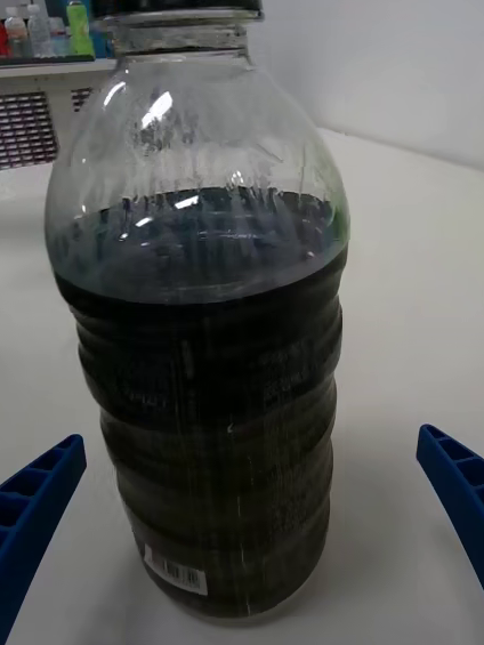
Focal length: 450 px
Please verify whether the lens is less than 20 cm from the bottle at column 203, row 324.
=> yes
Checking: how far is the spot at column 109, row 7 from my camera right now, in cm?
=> approximately 7.4 cm
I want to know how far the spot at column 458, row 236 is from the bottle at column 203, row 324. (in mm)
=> approximately 369 mm
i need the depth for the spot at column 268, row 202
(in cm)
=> approximately 8.2 cm
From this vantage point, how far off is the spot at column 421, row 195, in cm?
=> approximately 48.3 cm
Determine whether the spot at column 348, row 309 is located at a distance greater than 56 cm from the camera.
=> no
